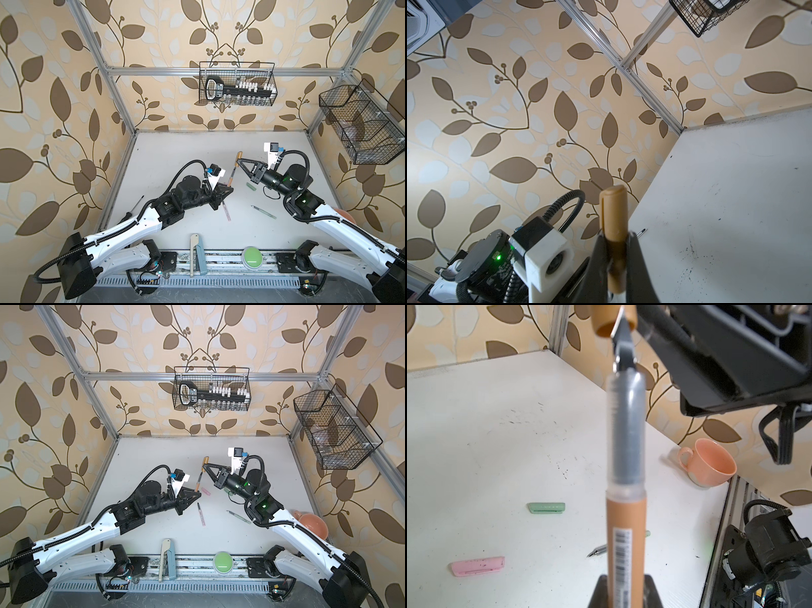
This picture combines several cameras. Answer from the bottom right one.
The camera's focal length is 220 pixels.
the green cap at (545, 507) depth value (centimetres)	37.6
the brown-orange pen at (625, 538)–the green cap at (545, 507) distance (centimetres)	33.8
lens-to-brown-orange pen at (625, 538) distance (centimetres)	6.2
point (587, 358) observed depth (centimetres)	78.9
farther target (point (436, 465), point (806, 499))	point (806, 499)
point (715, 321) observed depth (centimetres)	6.7
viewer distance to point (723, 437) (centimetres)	63.4
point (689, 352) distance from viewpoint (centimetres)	8.5
